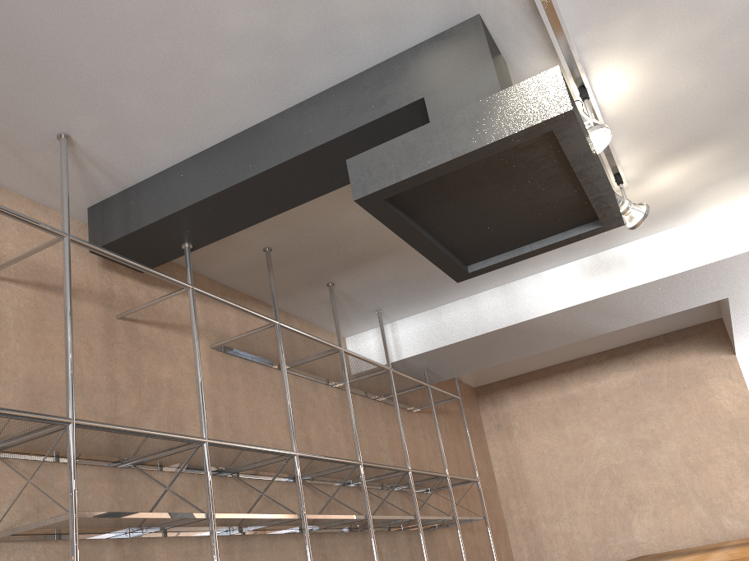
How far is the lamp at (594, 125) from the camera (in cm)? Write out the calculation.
Endpoints: (580, 85), (605, 148)
True size ~ 23.2 cm
Size in the image = sqrt((605 - 580)**2 + (148 - 85)**2) = 68 px
Focal length ~ 730 px
Depth = focal length * true size / size in the image = 730 * 23.2 / 68 = 249.1 cm
